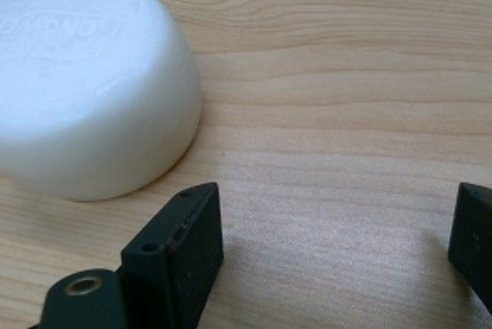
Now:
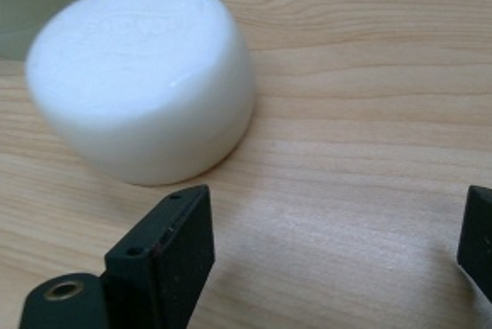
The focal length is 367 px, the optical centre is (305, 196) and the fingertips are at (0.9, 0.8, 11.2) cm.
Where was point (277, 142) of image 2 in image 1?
[226, 152]
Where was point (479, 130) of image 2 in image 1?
[436, 139]
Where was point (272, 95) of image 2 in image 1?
[222, 101]
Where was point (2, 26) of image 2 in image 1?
out of view
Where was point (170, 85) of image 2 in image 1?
[100, 90]
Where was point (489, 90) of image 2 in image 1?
[447, 97]
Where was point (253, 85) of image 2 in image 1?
[199, 90]
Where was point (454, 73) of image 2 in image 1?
[412, 79]
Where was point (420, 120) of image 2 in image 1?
[376, 129]
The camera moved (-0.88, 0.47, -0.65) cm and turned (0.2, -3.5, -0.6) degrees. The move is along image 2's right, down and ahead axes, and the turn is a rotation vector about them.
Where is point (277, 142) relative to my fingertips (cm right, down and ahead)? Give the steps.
In image 1: (226, 152)
Lens distortion: small
Without the rotation = (226, 152) rotated by (-0.2, 3.5, 0.6) degrees = (250, 153)
Parallax in x = 250 - 277 = -27 px
Pixels from centre = 250 - 305 = -55 px
Depth = (focal length * move right - pixels from centre * move ahead) / parallax = (367 * (-0.88) - (-55) * (-0.65)) / (-27) = (-322.96 - 35.75) / (-27) = -358.71 / (-27) = 13.3 cm
Right of the camera = (x - centre x) * depth / focal length = (277 - 305) * 13.3 / 367 = -1.0 cm
Down from the camera = (y - centre y) * depth / focal length = (142 - 196) * 13.3 / 367 = -2.0 cm
From the fingertips = (right, down, depth) - fingertips = (-1.0, -2.0, 13.3) - (0.9, 0.8, 11.2) = (-1.9, -2.8, 2.1) cm
Would closing now pinch that exact spot? no
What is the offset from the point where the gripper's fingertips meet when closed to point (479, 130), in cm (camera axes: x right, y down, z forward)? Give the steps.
In image 1: (436, 139)
Lens distortion: small
Without the rotation = (436, 139) rotated by (-0.2, 3.5, 0.6) degrees = (462, 140)
Parallax in x = 462 - 479 = -17 px
Pixels from centre = 462 - 305 = 157 px
Depth = (focal length * move right - pixels from centre * move ahead) / parallax = (367 * (-0.88) - 157 * (-0.65)) / (-17) = (-322.96 - (-102.05)) / (-17) = -220.91 / (-17) = 13.0 cm
Right of the camera = (x - centre x) * depth / focal length = (479 - 305) * 13.0 / 367 = 6.2 cm
Down from the camera = (y - centre y) * depth / focal length = (130 - 196) * 13.0 / 367 = -2.3 cm
From the fingertips = (right, down, depth) - fingertips = (6.2, -2.3, 13.0) - (0.9, 0.8, 11.2) = (5.3, -3.1, 1.8) cm
Would closing now pinch that exact spot? no
